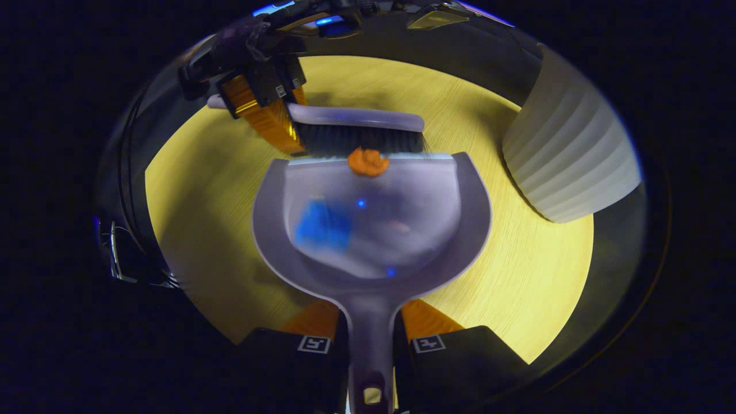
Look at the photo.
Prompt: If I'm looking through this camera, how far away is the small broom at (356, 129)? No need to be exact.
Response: 18cm

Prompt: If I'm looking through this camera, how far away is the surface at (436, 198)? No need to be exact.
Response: 16cm

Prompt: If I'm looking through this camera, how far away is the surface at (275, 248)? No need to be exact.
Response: 14cm

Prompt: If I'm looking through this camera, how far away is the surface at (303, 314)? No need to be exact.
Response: 10cm

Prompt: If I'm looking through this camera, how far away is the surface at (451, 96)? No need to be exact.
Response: 25cm

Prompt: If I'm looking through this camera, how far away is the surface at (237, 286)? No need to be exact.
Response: 16cm

